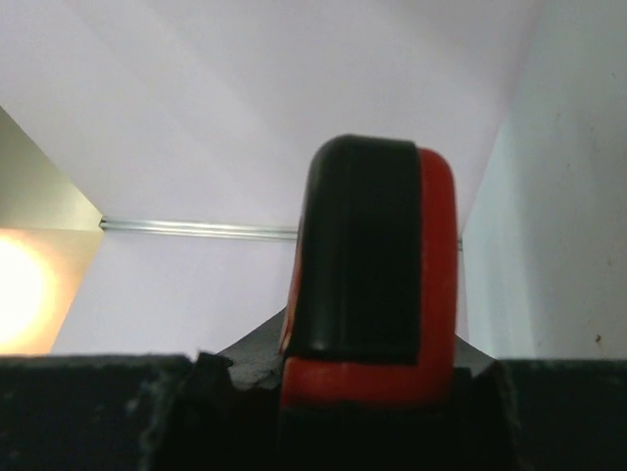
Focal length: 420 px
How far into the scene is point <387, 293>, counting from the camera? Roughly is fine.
6 centimetres.
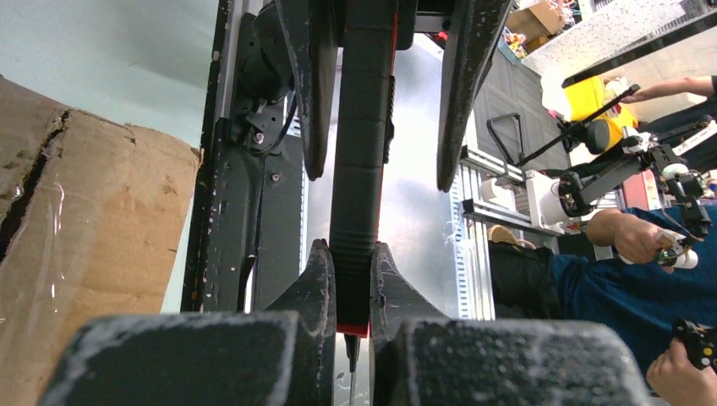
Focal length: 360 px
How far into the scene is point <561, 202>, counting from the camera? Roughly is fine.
93 centimetres.
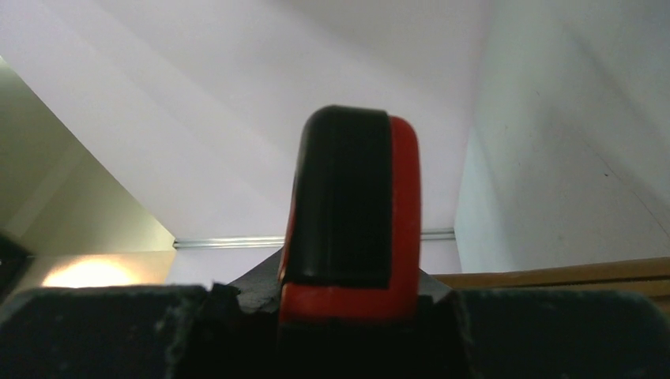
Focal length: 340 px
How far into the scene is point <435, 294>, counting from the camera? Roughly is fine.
7 centimetres.
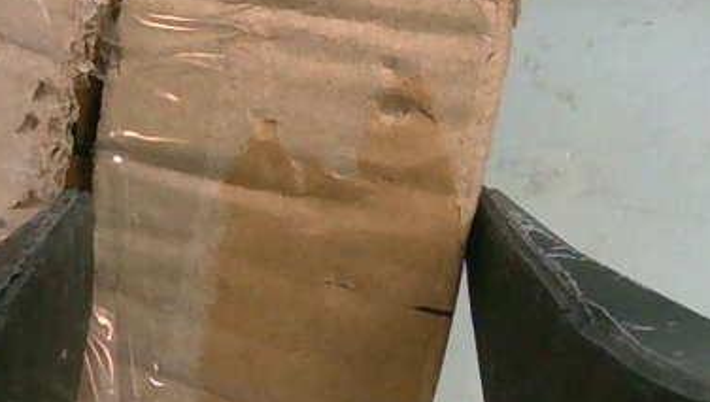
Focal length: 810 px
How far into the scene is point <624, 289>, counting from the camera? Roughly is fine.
10 centimetres.
